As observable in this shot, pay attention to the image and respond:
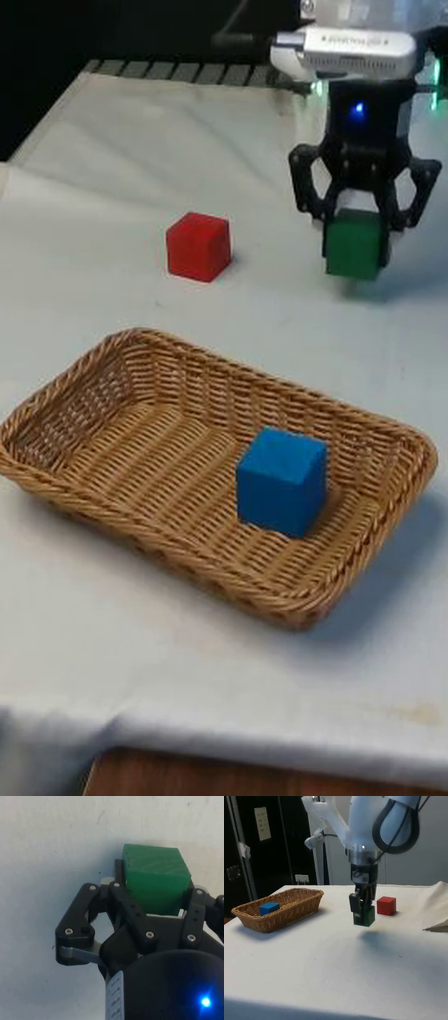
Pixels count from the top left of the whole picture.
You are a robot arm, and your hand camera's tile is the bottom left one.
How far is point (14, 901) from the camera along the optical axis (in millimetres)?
327

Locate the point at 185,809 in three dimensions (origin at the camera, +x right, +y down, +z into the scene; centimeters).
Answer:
(6.9, -9.2, 27.1)

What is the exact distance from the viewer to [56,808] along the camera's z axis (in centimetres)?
26.7

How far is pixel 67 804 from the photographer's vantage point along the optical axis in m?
0.265

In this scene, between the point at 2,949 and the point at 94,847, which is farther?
the point at 2,949

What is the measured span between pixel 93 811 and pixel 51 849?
58 mm

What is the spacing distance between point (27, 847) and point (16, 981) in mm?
210

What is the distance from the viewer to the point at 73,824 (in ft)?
0.907

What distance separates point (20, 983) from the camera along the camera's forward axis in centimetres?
41.0

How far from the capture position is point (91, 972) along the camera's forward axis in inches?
15.79

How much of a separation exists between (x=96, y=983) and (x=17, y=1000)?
0.414 feet

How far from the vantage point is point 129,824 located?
0.278 m

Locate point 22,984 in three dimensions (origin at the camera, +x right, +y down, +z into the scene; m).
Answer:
(-0.130, 0.112, 0.412)

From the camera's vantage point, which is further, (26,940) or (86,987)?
(86,987)

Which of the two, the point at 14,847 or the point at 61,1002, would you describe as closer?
the point at 14,847

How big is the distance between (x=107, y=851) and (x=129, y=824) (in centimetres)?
3.4

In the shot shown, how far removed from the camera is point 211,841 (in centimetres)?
29.0
